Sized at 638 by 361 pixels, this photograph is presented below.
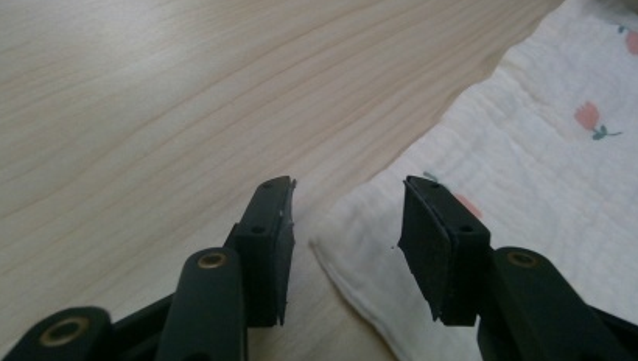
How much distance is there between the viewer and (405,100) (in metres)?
0.160

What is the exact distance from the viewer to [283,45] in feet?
0.535

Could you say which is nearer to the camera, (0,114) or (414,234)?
(414,234)

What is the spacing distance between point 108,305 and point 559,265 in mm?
159

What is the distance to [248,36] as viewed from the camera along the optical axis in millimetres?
162

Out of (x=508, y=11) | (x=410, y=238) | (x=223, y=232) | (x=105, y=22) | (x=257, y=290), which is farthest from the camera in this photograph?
(x=508, y=11)

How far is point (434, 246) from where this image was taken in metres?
0.078

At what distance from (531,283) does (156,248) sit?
0.103 meters

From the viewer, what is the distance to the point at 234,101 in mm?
142

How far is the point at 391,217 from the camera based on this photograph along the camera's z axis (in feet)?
0.421

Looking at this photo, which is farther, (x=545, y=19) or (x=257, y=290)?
(x=545, y=19)

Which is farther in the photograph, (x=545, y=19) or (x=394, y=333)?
(x=545, y=19)

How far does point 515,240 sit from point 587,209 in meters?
0.043

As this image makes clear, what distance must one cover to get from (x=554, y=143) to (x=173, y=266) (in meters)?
0.175

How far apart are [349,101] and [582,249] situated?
113mm

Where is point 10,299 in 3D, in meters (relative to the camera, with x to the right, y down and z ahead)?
(-0.088, 0.034, 0.095)

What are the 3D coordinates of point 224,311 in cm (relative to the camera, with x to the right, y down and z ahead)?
(-1.6, 2.2, 5.6)

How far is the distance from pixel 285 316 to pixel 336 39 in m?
0.134

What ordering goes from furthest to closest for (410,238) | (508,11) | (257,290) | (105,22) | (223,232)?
(508,11) → (105,22) → (223,232) → (410,238) → (257,290)

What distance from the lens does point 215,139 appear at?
13.2 cm

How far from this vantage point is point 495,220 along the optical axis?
0.136m

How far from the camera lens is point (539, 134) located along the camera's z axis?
164 millimetres

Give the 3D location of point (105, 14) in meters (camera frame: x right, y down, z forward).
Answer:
(-0.098, -0.076, 0.153)
